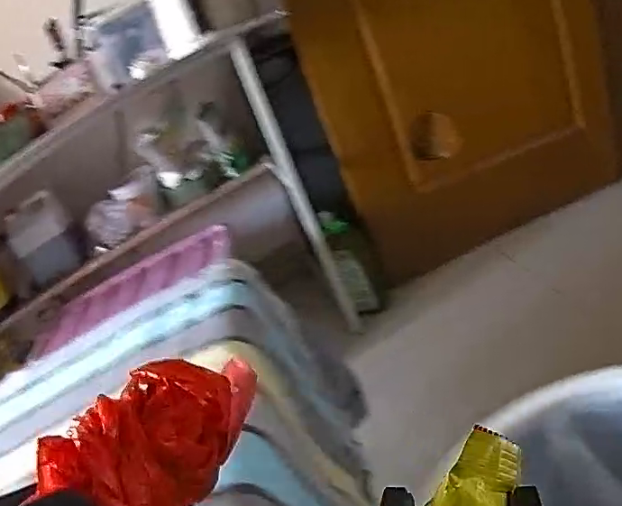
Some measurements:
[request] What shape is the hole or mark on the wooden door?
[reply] Roughly round
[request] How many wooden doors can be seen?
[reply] There is one wooden door in view.
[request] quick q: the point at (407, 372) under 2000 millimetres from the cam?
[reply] Yep
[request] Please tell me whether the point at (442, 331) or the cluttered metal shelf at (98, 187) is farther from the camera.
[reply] The cluttered metal shelf at (98, 187)
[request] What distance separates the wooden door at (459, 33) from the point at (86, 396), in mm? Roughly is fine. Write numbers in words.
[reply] One thousand one hundred twelve millimetres
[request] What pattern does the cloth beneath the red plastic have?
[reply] The cloth has wide stripes in colours such as light blue, grey and cream.
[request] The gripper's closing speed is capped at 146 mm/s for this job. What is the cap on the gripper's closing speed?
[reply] The gripper's closing speed is capped at 146 mm/s.
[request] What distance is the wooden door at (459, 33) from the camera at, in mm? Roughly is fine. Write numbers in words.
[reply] One thousand two hundred millimetres
